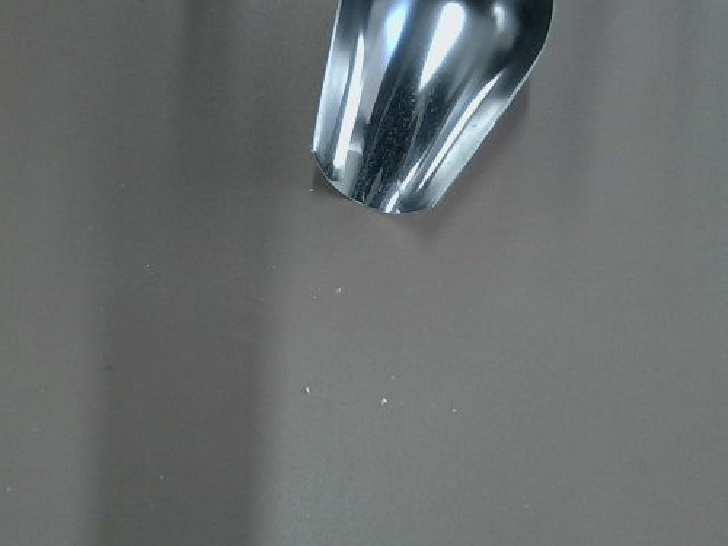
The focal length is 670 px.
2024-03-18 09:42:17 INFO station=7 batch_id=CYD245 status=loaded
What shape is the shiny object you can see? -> curved, narrowing towards one end
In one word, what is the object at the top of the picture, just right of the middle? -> scoop
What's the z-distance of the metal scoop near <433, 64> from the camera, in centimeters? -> 32.3 centimetres
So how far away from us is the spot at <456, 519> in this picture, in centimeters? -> 35.6 centimetres
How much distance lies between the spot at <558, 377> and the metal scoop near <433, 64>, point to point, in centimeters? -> 17.1 centimetres
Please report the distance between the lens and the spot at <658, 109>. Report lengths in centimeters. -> 34.7 centimetres
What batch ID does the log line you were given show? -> The batch ID in the log line is CYD245.
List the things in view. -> a metal scoop, small crumbs, a grey-brown surface
